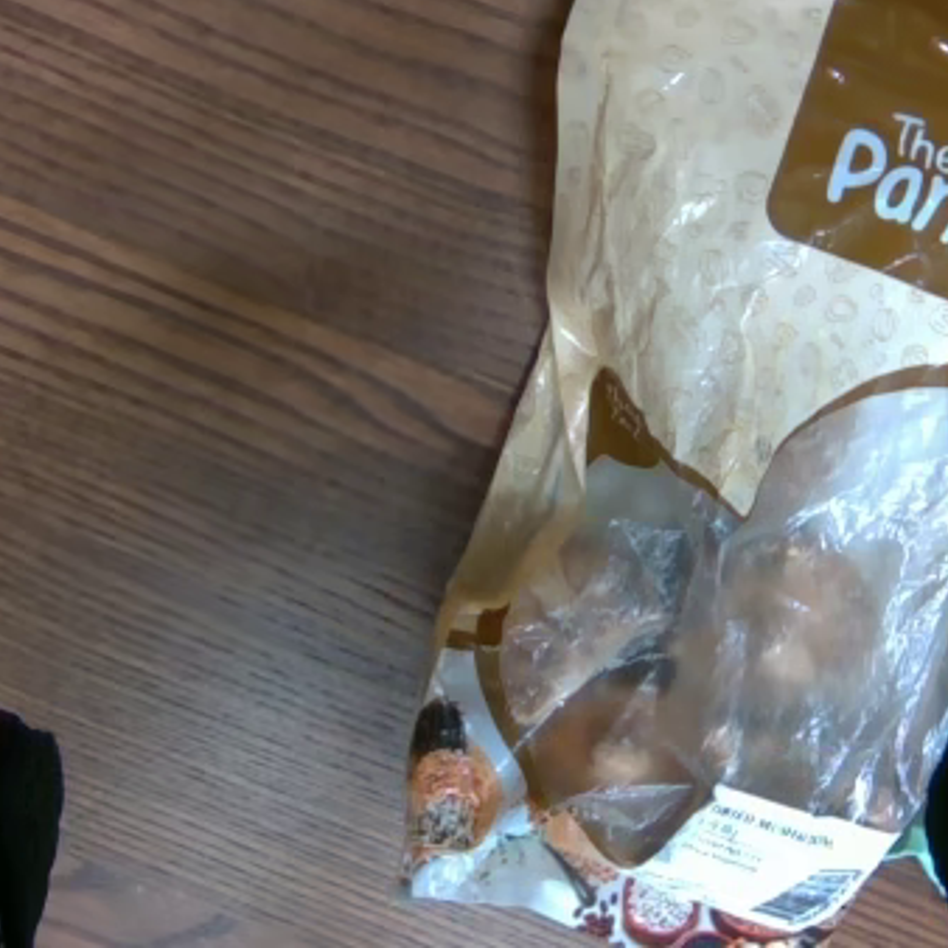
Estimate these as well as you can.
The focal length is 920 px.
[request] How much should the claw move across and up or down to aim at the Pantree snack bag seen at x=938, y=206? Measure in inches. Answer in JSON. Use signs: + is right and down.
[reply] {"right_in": 3.2, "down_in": -1.6}
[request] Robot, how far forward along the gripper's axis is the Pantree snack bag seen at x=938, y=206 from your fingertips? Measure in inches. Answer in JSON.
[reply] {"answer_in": 3.5}
